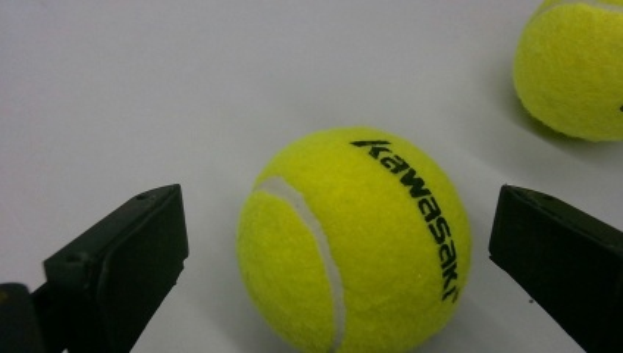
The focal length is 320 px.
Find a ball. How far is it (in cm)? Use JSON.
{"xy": [353, 239], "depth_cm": 6.6}
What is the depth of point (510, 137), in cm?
14.3
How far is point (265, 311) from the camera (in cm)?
7.8
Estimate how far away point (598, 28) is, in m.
0.100
